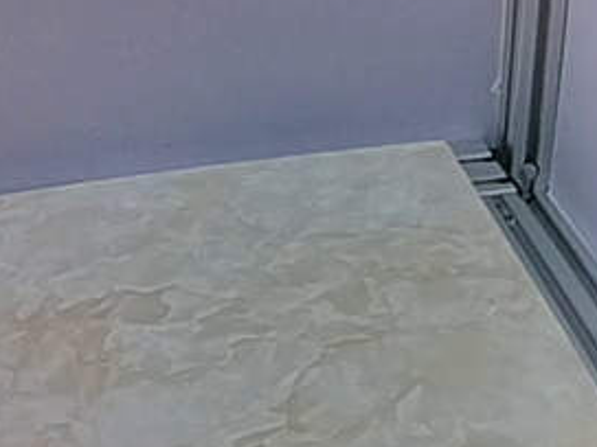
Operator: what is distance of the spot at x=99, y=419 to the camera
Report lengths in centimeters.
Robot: 28.7 cm
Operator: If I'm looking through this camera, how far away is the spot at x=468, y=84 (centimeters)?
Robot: 47.7 cm
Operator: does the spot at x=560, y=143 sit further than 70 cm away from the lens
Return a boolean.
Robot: false
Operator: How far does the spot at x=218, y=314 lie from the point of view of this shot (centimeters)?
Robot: 33.8 cm
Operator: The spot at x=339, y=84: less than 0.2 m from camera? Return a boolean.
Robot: false
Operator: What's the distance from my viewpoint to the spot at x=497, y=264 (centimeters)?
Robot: 35.7 cm
